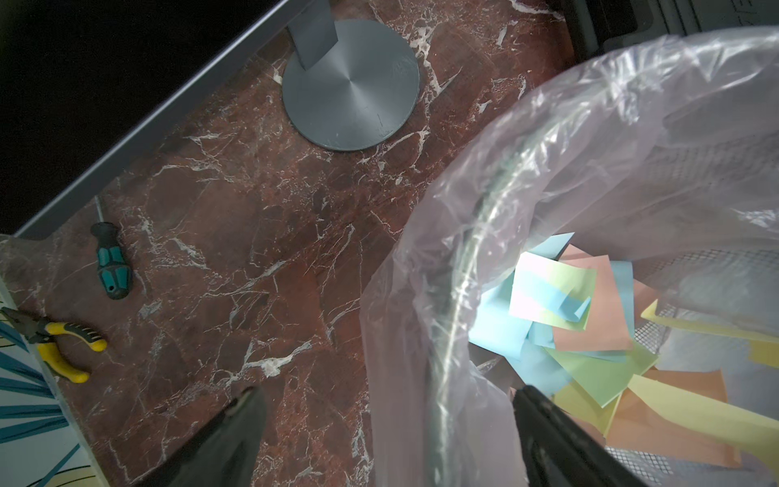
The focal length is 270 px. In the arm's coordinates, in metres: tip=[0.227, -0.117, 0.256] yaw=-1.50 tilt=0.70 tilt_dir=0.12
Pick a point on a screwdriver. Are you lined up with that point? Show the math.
Screwdriver: at (115, 272)
Where the gripper would land if lowered straight down: (397, 334)
Error right in the picture ≈ -0.356 m
Error up in the picture ≈ 0.071 m
Picture right, in the arm's axes = (cos(yaw), sin(yaw)) = (cos(-1.50), sin(-1.50)) = (0.071, -0.997)
Picture up, in the arm's axes = (-sin(yaw), cos(yaw)) = (0.997, 0.071)
Move = error right · picture right + error up · picture up = -0.356 · (0.071, -0.997) + 0.071 · (0.997, 0.071) = (0.046, 0.360) m
New position = tip + move = (0.227, -0.117) + (0.046, 0.360) = (0.273, 0.243) m
Distance to move = √(0.046² + 0.360²) = 0.363 m
Lined up (within 0.02 m)? 0.363 ≥ 0.02, so no
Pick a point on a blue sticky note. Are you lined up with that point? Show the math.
Blue sticky note: at (536, 367)
Where the gripper would land if lowered straight down: (397, 334)
Error right in the picture ≈ 0.124 m
Error up in the picture ≈ -0.020 m
Picture right, in the arm's axes = (cos(yaw), sin(yaw)) = (cos(-1.50), sin(-1.50)) = (0.071, -0.997)
Picture up, in the arm's axes = (-sin(yaw), cos(yaw)) = (0.997, 0.071)
Move = error right · picture right + error up · picture up = 0.124 · (0.071, -0.997) + (-0.020) · (0.997, 0.071) = (-0.011, -0.125) m
New position = tip + move = (0.227, -0.117) + (-0.011, -0.125) = (0.216, -0.242) m
Distance to move = √((-0.011)² + (-0.125)²) = 0.125 m
Lined up (within 0.02 m)? 0.125 ≥ 0.02, so no
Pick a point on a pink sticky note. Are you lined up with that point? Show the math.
Pink sticky note: at (604, 335)
Where the gripper would land if lowered straight down: (397, 334)
Error right in the picture ≈ 0.164 m
Error up in the picture ≈ 0.007 m
Picture right, in the arm's axes = (cos(yaw), sin(yaw)) = (cos(-1.50), sin(-1.50)) = (0.071, -0.997)
Picture up, in the arm's axes = (-sin(yaw), cos(yaw)) = (0.997, 0.071)
Move = error right · picture right + error up · picture up = 0.164 · (0.071, -0.997) + 0.007 · (0.997, 0.071) = (0.019, -0.163) m
New position = tip + move = (0.227, -0.117) + (0.019, -0.163) = (0.246, -0.280) m
Distance to move = √(0.019² + (-0.163)²) = 0.164 m
Lined up (within 0.02 m)? 0.164 ≥ 0.02, so no
